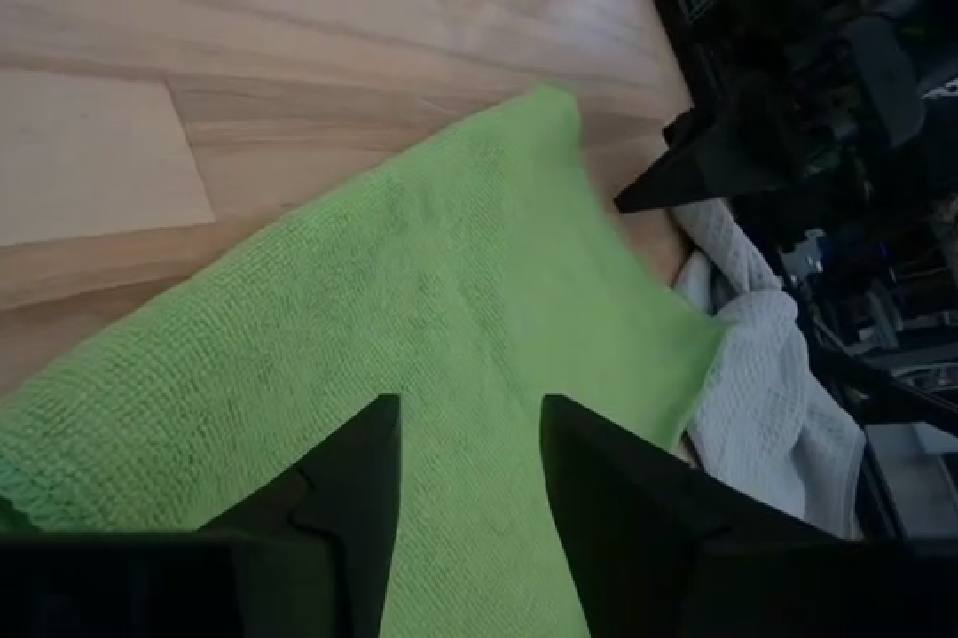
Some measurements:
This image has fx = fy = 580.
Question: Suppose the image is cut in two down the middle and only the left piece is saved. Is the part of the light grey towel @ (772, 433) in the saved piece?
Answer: no

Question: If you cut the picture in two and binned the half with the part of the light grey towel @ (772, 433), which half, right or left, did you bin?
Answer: right

